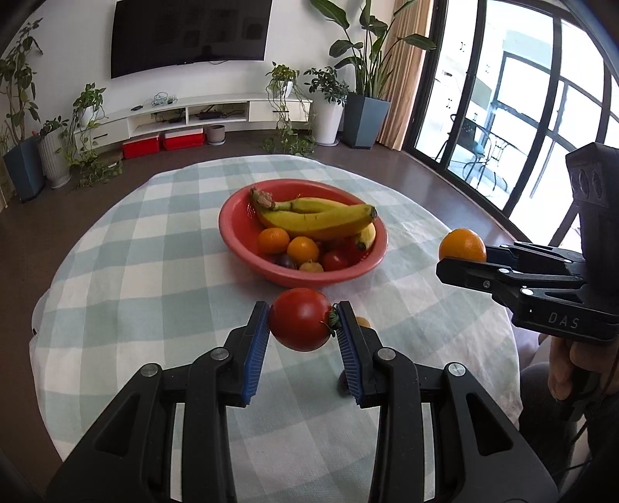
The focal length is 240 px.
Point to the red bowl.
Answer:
[236, 241]

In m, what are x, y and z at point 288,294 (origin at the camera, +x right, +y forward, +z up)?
(-0.007, 0.115, -0.023)

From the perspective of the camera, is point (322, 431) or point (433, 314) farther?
point (433, 314)

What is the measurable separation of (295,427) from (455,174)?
2.57m

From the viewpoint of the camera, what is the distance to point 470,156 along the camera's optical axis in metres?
1.89

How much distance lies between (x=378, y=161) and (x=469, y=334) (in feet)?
6.81

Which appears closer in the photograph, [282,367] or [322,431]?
[322,431]

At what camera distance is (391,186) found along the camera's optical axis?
65.77 inches

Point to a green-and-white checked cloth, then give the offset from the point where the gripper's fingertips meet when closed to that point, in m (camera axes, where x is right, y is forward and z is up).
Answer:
(135, 278), offset (-0.199, 0.104, -0.002)

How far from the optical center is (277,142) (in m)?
1.90

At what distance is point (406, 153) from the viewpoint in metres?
2.45

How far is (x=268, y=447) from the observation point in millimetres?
139

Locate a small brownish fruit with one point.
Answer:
(363, 321)

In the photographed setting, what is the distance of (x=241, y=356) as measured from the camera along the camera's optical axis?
0.258 feet

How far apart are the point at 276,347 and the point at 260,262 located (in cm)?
8.3

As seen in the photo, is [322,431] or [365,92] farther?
[365,92]

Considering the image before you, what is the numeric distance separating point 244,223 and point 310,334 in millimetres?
221

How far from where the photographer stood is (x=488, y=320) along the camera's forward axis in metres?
0.26

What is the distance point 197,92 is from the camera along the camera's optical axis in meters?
1.63

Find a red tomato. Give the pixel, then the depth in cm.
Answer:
(300, 319), 10.3 cm

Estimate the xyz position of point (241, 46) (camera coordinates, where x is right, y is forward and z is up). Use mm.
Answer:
(-509, 1427, 1695)
